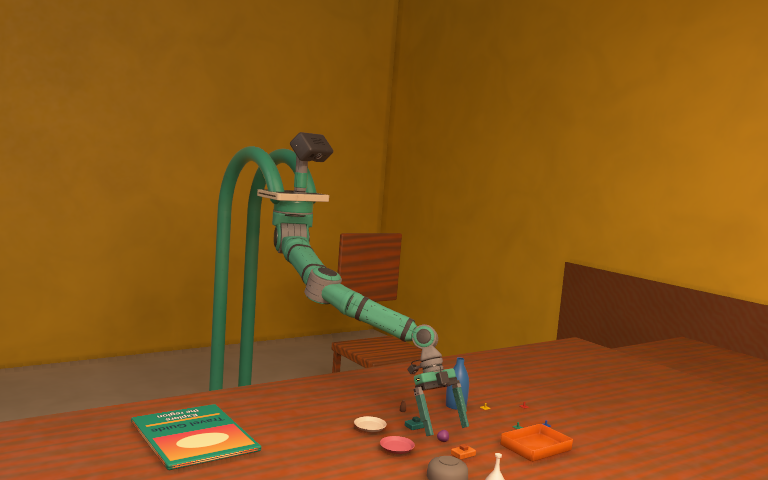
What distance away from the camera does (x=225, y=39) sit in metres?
4.96

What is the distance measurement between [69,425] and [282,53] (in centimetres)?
389.2

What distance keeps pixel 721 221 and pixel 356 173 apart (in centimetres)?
308.7

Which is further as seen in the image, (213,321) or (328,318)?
(328,318)

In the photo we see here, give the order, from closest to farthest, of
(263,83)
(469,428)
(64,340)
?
(469,428), (64,340), (263,83)

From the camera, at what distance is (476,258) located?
198.48 inches

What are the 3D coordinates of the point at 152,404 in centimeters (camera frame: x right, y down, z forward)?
(-72.8, 51.7, 209.7)

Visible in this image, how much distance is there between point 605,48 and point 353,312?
2.86 metres

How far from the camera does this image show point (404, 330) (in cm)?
203.9

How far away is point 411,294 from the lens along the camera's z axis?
18.670 feet

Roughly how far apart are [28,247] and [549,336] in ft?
11.51

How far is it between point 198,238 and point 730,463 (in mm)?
3983

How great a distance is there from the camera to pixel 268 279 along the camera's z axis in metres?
5.46

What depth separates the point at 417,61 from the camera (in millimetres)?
5595

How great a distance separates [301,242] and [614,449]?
1.25 metres

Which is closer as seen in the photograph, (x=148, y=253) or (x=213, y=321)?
(x=213, y=321)

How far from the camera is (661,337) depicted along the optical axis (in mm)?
3800

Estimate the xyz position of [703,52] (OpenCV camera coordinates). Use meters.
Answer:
(1.725, -1.013, 3.601)

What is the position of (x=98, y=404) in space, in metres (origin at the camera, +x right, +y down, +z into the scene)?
(-1.694, 0.976, 3.956)

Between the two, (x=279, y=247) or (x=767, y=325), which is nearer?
(x=279, y=247)

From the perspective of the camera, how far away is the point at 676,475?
188.8cm

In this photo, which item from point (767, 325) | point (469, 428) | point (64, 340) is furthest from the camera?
point (64, 340)

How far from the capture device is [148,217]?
482.4cm
